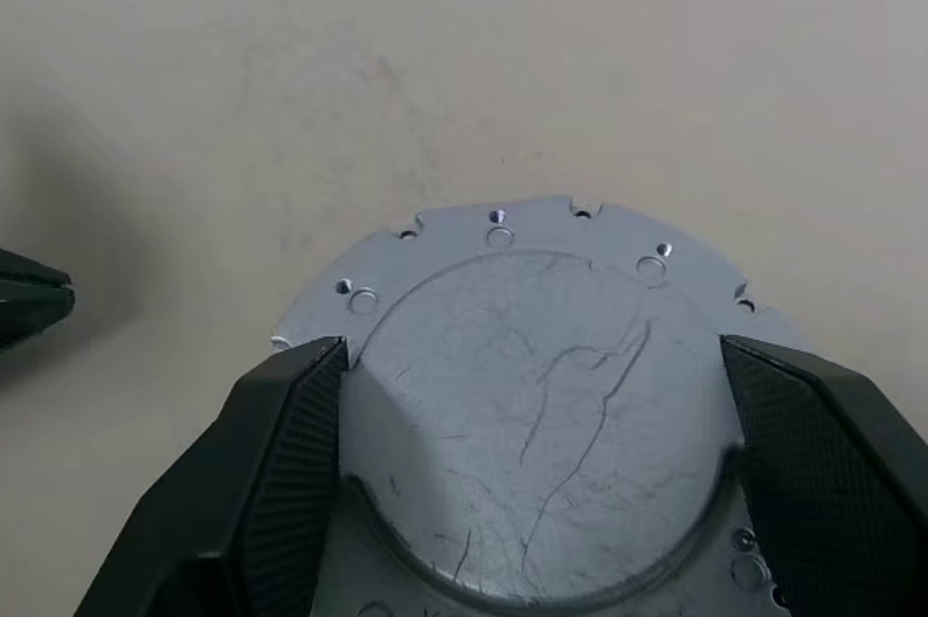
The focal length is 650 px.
In this image, is the round grey metal lid narrower than 13 centimetres? True or false? true
